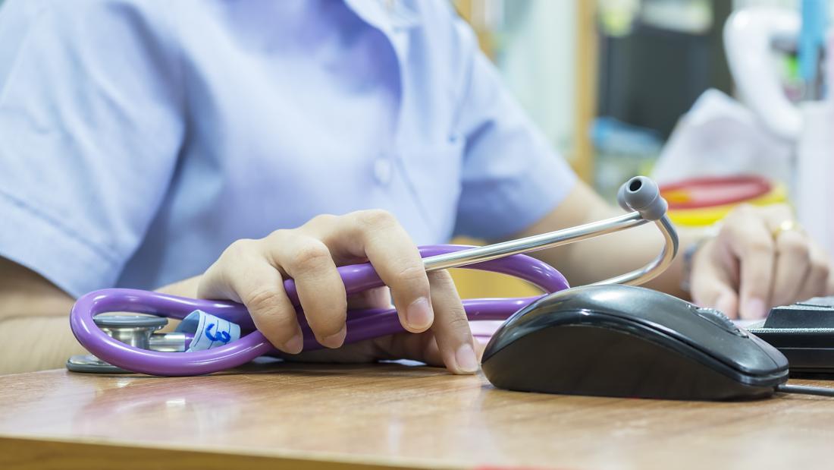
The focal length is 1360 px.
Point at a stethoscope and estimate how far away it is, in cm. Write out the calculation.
Pixel: (375, 322)
Edge pixels: (67, 364), (672, 231)
Size in the image = sqrt((672 - 67)**2 + (364 - 231)**2) = 619 px
True size ~ 26.3 cm
Distance = focal length * true size / size in the image = 1360 * 26.3 / 619 = 57.8 cm
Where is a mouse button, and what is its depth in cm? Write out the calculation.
Pixel: (716, 343)
Edge pixels: (641, 321), (777, 368)
Size in the image = sqrt((777 - 641)**2 + (368 - 321)**2) = 144 px
True size ~ 5.4 cm
Distance = focal length * true size / size in the image = 1360 * 5.4 / 144 = 51.0 cm
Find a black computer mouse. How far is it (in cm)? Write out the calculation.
Pixel: (630, 347)
Edge pixels: (492, 340), (785, 360)
Size in the image = sqrt((785 - 492)**2 + (360 - 340)**2) = 294 px
True size ~ 11.1 cm
Distance = focal length * true size / size in the image = 1360 * 11.1 / 294 = 51.3 cm
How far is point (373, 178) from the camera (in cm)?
82.7
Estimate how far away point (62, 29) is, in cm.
74.0
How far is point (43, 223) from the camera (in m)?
0.704
